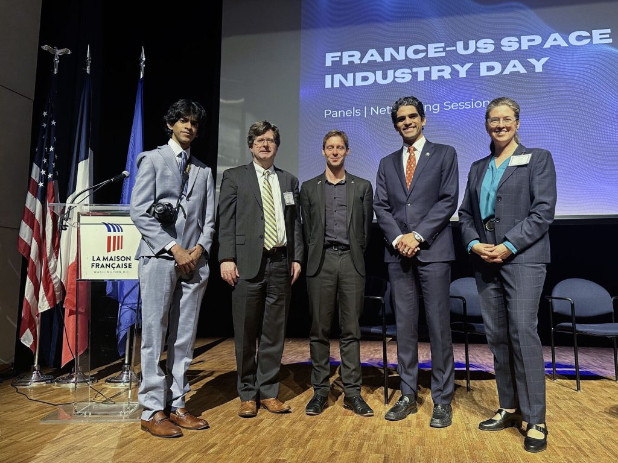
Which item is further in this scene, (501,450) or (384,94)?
(384,94)

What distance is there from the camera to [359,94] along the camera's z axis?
189 inches

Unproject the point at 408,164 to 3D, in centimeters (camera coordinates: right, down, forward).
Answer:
(62, -42, 289)

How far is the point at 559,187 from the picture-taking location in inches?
170

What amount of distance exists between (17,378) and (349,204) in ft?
9.92

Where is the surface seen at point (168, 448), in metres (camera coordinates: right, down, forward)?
(-0.68, 1.05, 2.23)

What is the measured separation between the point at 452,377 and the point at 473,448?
51 cm

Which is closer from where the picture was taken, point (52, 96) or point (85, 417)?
point (85, 417)

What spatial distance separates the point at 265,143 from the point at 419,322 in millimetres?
3766

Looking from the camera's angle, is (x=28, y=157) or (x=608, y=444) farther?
(x=28, y=157)

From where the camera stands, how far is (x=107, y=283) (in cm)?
293

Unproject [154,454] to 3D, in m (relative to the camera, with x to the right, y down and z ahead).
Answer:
(-0.72, 1.04, 2.16)

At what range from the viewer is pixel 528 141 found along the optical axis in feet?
14.3

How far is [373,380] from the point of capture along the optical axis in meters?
3.76

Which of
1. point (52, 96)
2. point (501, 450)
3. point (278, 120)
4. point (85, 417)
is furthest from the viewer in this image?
point (278, 120)

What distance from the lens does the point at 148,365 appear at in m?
2.47

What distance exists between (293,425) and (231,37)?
4.28 metres

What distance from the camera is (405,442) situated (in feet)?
7.59

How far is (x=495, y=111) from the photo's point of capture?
8.36 ft

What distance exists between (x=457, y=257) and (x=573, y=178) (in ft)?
5.34

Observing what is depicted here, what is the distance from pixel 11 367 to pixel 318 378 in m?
2.90

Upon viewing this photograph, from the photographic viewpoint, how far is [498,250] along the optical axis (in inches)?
95.7

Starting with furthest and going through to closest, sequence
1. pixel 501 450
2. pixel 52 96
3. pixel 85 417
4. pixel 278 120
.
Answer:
1. pixel 278 120
2. pixel 52 96
3. pixel 85 417
4. pixel 501 450
